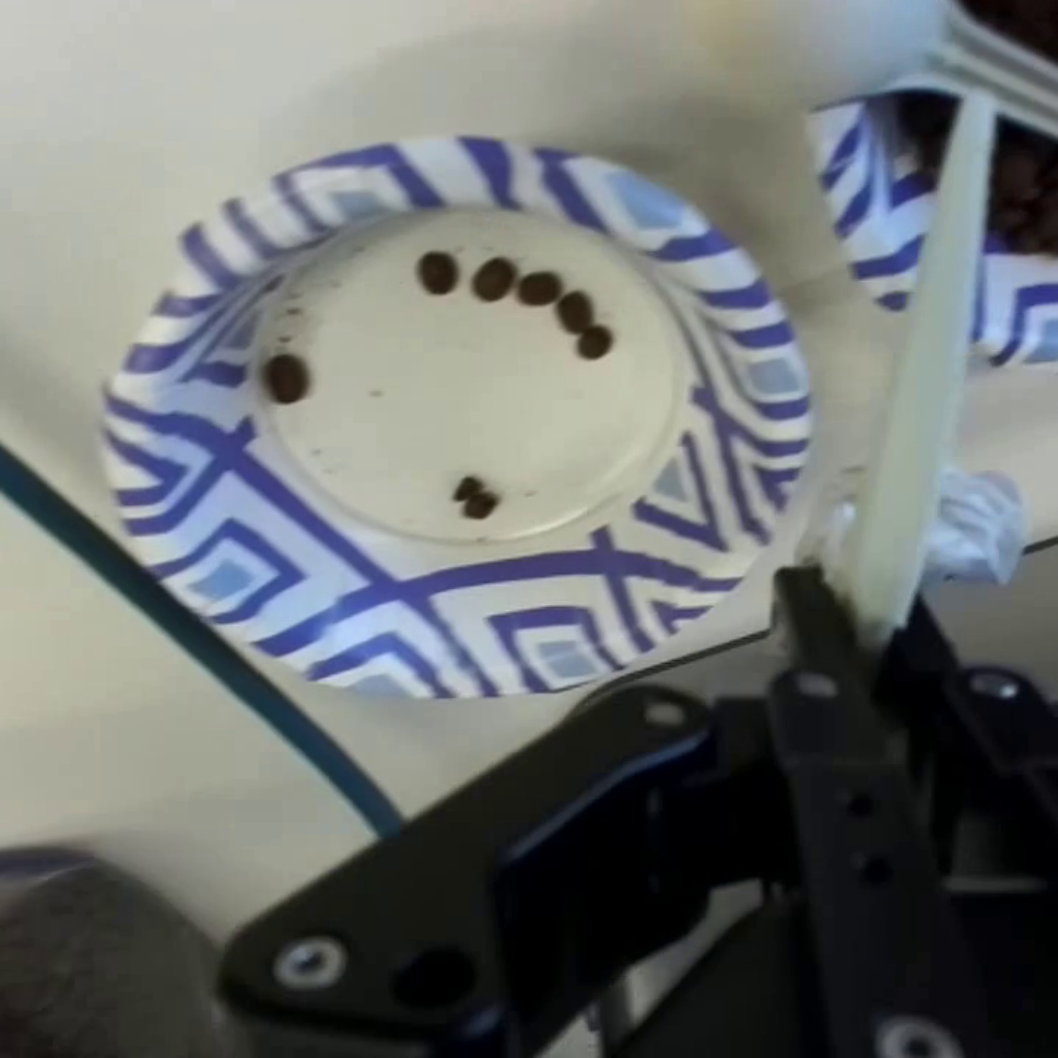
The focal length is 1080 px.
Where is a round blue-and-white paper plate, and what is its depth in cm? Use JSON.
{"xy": [422, 597], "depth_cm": 28.5}
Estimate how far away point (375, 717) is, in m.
0.347
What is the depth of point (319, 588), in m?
0.269
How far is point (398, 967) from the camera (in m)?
0.085
